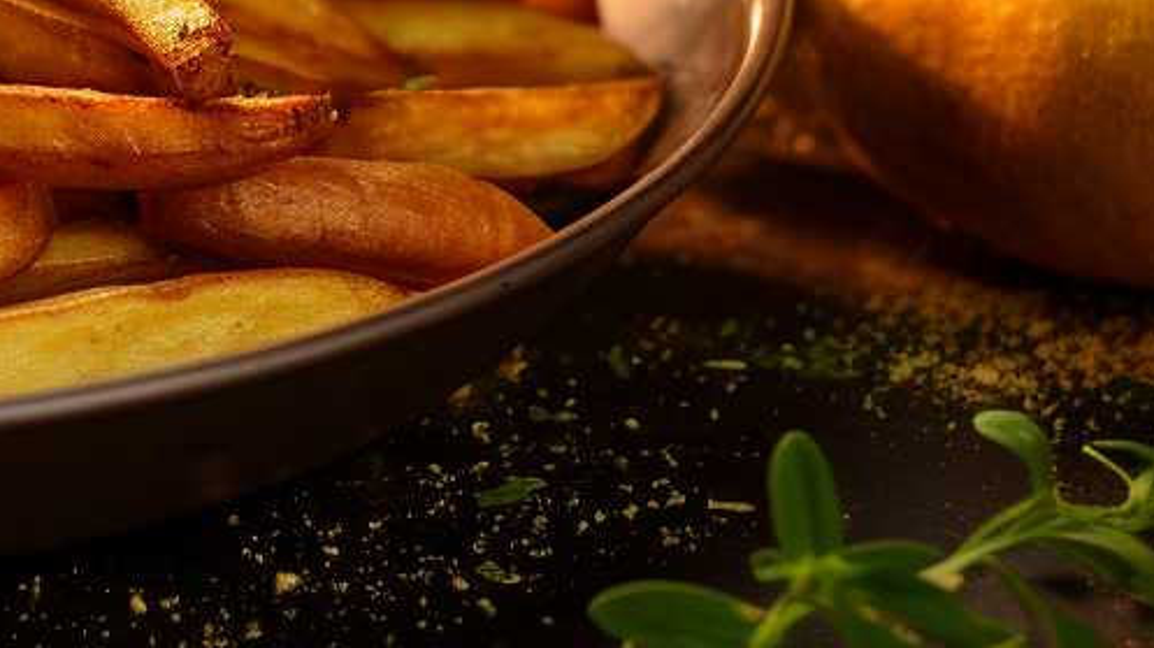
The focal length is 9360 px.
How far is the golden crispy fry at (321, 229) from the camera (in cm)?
116.2
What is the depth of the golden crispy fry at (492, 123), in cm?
118.3
